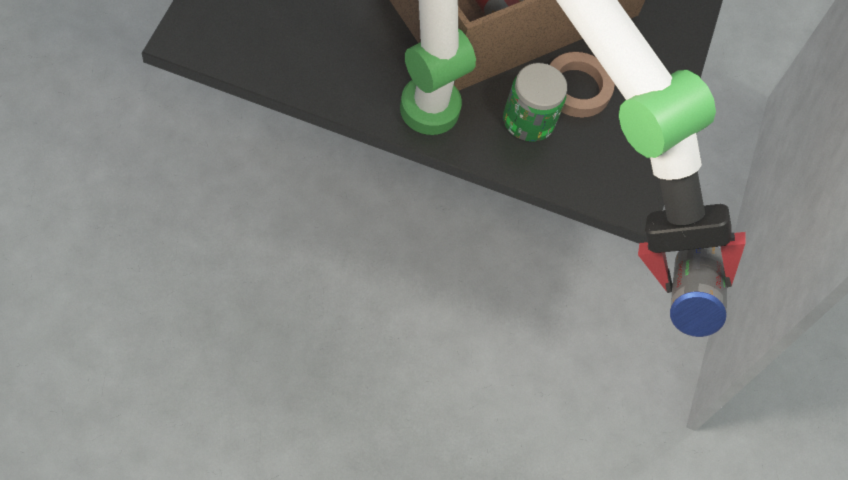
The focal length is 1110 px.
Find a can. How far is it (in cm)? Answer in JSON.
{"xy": [699, 292], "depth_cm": 131.4}
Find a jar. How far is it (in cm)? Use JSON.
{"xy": [535, 102], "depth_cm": 169.5}
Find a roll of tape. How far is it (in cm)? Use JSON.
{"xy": [593, 70], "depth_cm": 184.7}
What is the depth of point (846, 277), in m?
1.62
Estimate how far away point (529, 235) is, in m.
2.43
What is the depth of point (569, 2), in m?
1.27
